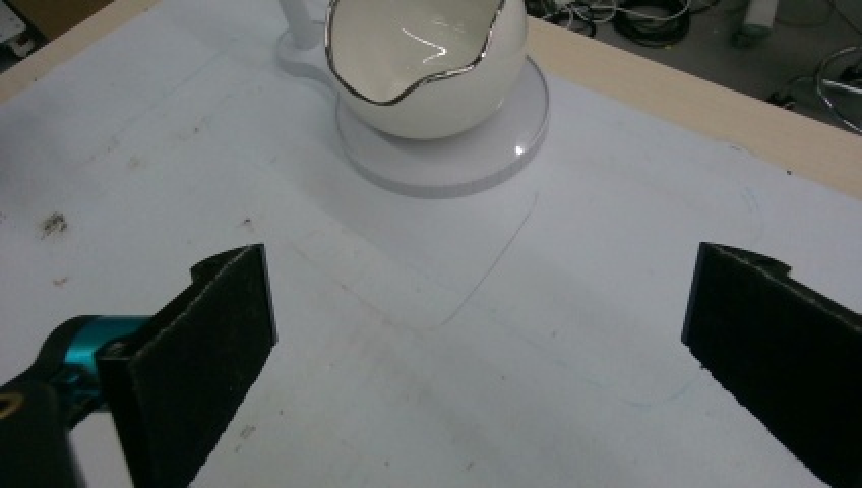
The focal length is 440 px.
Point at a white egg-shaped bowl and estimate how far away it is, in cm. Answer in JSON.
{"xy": [425, 55], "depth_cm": 34.9}
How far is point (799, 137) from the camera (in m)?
0.337
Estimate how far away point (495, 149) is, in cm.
31.6
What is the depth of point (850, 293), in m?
0.257
